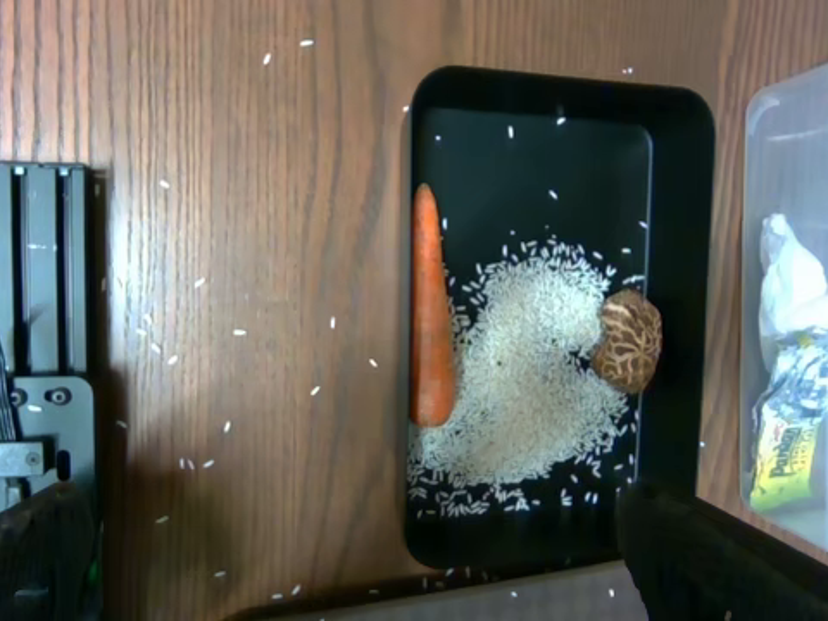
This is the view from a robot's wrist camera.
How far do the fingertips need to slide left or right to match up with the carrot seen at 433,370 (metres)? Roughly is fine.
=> Right by 0.04 metres
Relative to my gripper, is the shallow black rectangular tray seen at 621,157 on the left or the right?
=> Right
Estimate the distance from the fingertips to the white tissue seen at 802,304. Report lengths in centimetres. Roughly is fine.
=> 40 centimetres
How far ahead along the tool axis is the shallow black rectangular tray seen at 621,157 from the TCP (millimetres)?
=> 288 millimetres
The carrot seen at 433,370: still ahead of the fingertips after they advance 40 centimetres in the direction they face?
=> No
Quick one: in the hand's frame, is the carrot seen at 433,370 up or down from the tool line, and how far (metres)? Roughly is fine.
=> Down by 0.09 metres
